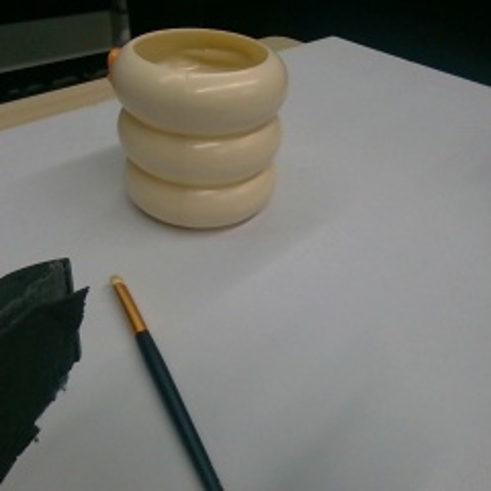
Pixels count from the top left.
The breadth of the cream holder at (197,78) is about 9 cm.
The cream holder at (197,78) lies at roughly 23 cm from the camera.
